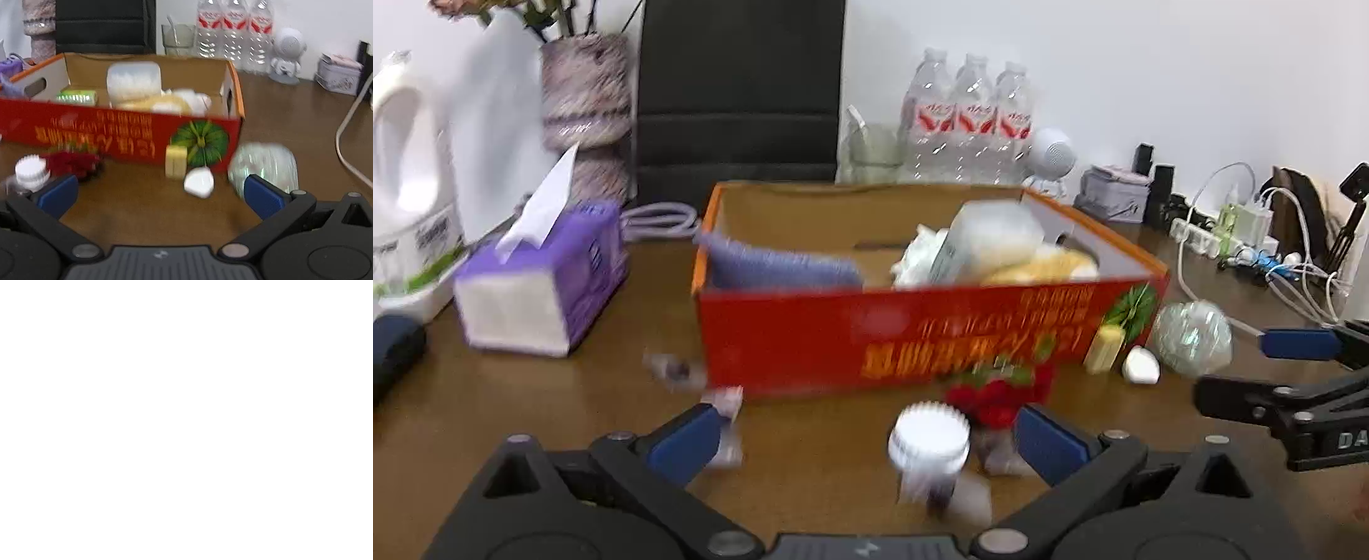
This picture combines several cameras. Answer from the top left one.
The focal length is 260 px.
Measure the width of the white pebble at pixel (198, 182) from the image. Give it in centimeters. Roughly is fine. Around 3 cm across.
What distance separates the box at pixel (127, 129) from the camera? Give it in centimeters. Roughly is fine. The camera is 26 cm from the box at pixel (127, 129).
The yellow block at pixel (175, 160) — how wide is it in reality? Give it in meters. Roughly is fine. Approximately 0.02 m.
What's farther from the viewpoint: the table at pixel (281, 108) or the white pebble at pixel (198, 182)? The table is further away.
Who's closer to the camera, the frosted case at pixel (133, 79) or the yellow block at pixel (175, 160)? Going with the yellow block.
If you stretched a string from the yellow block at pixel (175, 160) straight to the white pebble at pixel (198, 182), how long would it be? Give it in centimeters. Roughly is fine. That's roughly 3 cm.
